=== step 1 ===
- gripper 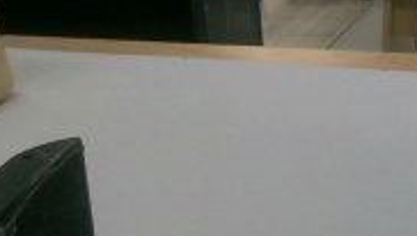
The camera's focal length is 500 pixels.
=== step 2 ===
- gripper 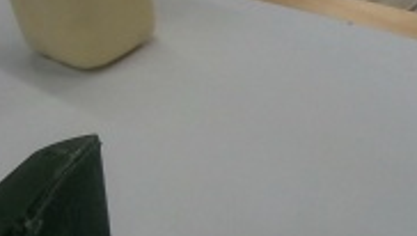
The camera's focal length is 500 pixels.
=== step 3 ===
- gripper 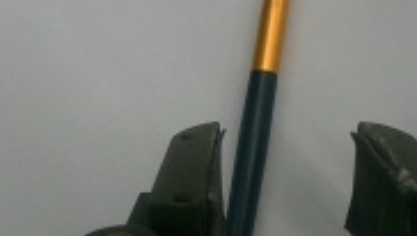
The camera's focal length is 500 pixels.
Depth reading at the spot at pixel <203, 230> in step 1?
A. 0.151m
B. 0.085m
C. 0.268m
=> C
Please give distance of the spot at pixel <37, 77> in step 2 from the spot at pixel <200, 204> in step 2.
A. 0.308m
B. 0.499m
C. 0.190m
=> C
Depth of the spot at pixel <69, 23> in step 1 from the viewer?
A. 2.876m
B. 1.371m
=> B
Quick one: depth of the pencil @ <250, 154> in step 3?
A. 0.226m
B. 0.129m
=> B
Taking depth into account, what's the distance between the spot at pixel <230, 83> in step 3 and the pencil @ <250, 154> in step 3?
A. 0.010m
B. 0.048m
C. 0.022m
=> C
